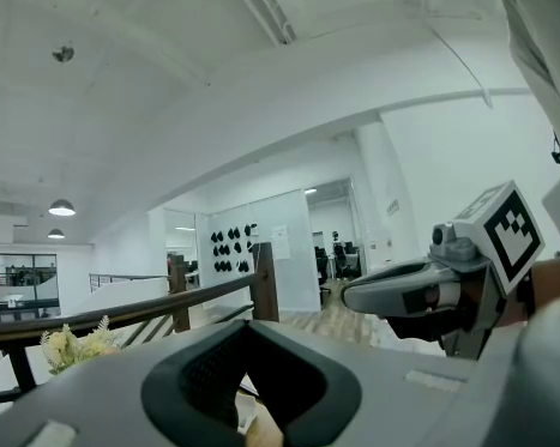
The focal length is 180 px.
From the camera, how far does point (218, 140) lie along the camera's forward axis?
184.7 centimetres

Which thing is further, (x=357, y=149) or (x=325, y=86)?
(x=357, y=149)

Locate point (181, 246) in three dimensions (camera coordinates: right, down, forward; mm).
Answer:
(-2225, 508, 3682)

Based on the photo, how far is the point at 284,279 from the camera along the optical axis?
3.474m

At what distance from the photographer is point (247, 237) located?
3.881 meters

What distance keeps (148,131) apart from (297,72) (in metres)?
2.645

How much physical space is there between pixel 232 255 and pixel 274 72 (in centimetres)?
350.3

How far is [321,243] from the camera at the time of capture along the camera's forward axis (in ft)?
14.713

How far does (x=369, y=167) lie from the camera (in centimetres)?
266.3

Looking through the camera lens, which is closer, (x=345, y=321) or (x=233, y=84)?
(x=233, y=84)

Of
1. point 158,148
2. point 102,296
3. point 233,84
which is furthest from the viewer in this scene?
point 158,148

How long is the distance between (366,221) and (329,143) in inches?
63.32

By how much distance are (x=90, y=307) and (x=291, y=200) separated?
11.628 feet

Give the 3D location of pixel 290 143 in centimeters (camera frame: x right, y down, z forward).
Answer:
(11.3, -73.1, 160.6)

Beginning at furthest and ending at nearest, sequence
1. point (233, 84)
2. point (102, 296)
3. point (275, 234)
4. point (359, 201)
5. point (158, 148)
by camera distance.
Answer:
point (275, 234) → point (359, 201) → point (158, 148) → point (233, 84) → point (102, 296)

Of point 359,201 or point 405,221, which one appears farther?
point 359,201

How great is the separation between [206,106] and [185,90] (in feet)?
1.871

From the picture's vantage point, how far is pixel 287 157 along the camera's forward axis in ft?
12.007

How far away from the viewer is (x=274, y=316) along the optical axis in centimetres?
153.5

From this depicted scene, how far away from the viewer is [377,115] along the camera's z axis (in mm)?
1314

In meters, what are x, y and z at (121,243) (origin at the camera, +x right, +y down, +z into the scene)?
(-3.561, 0.421, 3.110)

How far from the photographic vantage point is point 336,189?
3993 mm

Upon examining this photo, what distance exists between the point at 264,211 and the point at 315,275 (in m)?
1.642
